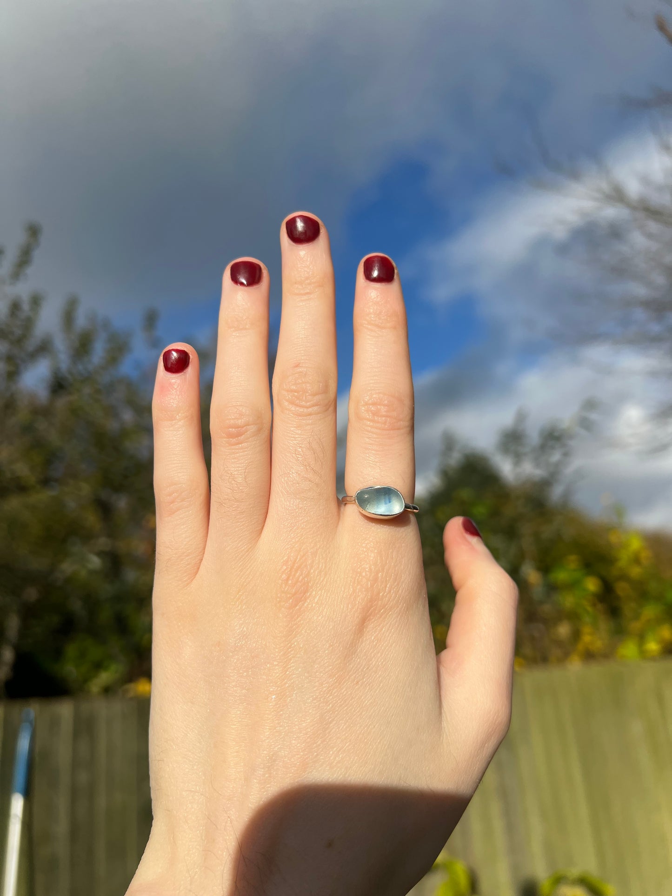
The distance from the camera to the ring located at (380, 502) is 20 centimeters.
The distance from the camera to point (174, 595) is 21 centimeters.
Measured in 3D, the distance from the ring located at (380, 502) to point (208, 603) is 5 centimeters.
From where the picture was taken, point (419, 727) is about 19 centimeters away.
